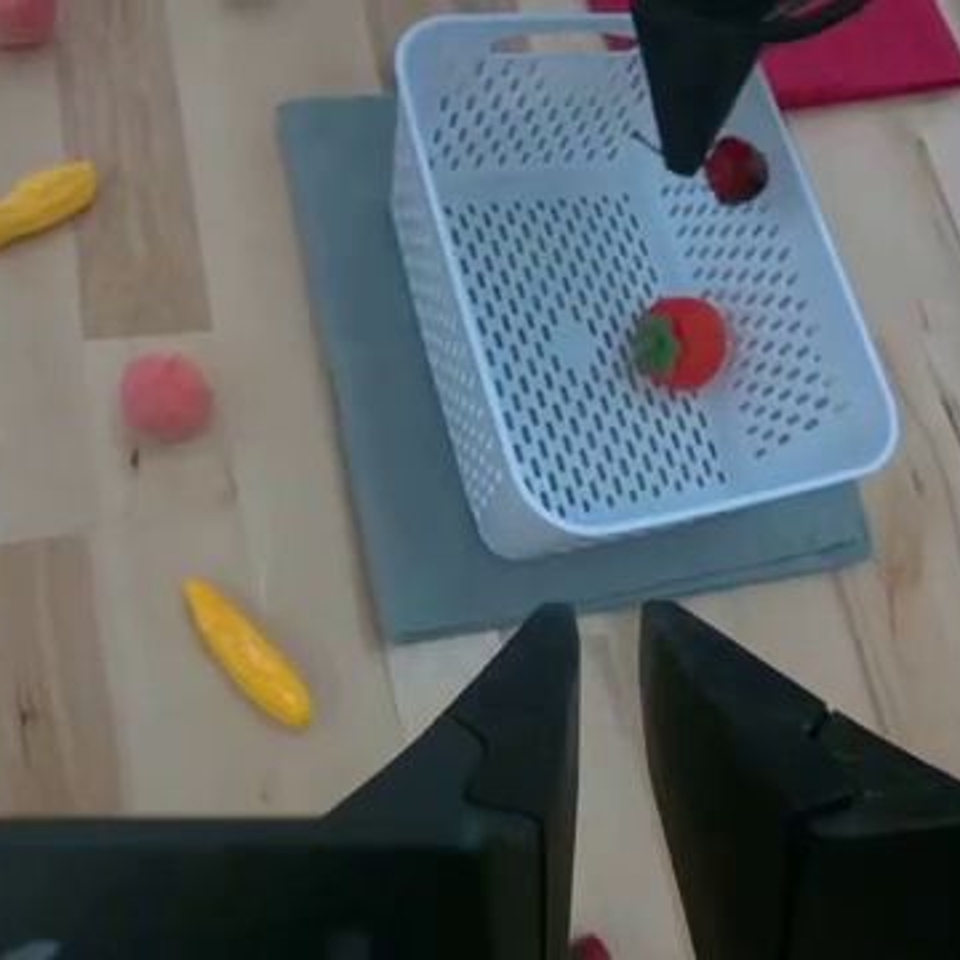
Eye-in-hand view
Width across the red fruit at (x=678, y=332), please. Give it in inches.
1.5 in
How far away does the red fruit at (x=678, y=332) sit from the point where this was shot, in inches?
14.0 in
